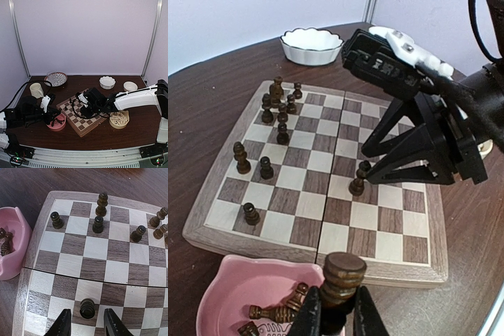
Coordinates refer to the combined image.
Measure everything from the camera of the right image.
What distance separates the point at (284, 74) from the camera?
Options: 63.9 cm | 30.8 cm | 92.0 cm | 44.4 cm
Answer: 44.4 cm
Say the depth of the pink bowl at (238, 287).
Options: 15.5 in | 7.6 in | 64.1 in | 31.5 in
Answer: 7.6 in
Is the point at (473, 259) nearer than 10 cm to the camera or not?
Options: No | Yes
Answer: No
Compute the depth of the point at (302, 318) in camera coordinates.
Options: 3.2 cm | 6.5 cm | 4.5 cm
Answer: 6.5 cm
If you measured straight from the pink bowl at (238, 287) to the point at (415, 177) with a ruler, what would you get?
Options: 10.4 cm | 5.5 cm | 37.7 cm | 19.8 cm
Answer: 19.8 cm
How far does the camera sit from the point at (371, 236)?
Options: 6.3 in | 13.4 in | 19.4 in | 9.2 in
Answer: 9.2 in
